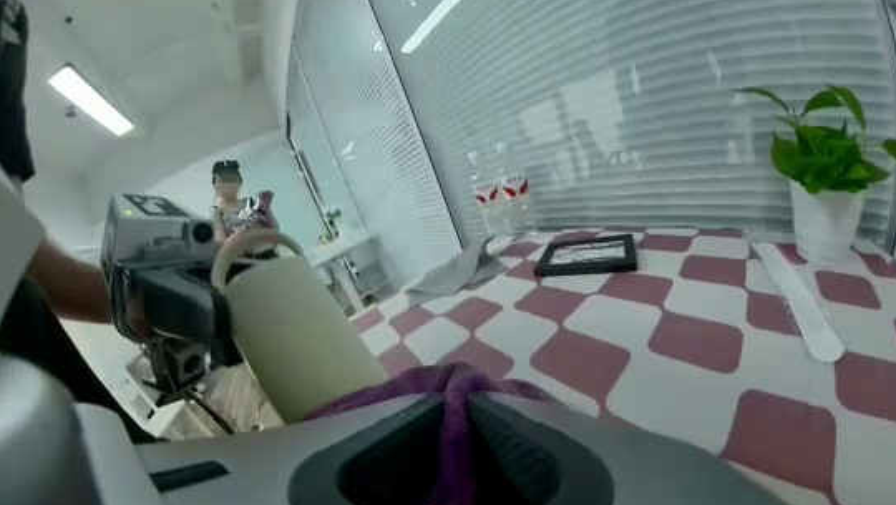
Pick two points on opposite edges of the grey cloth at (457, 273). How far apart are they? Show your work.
Physical size ≈ 19.6 cm
Opposite edges: (409, 298), (492, 256)
Size in the image = √((492 - 409)² + (298 - 256)²) = 93 px
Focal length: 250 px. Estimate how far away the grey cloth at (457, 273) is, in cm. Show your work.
Depth = focal length × physical size / size in the image = 250 × 19.6 / 93 = 52.7 cm
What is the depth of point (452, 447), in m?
0.092
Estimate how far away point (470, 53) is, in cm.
51.6
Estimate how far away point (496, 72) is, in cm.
50.0
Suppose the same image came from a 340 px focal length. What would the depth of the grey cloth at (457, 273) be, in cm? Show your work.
Depth = focal length × physical size / size in the image = 340 × 19.6 / 93 = 71.7 cm
